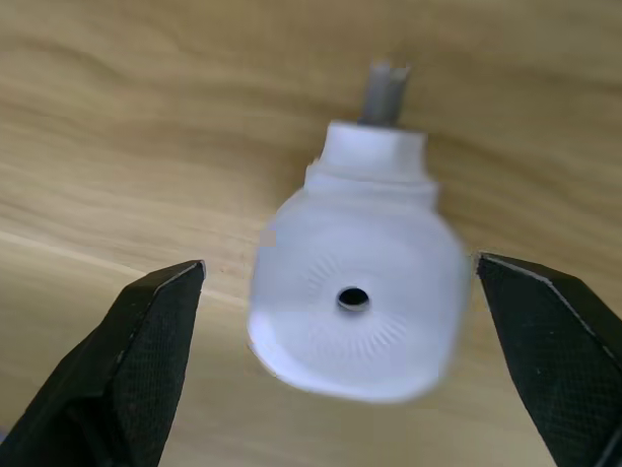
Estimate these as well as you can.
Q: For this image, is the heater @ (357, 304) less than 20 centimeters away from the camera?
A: Yes.
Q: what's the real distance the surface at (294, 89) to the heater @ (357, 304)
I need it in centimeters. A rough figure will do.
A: ~7 centimeters
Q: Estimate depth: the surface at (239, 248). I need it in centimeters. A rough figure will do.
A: Close to 15 centimeters.
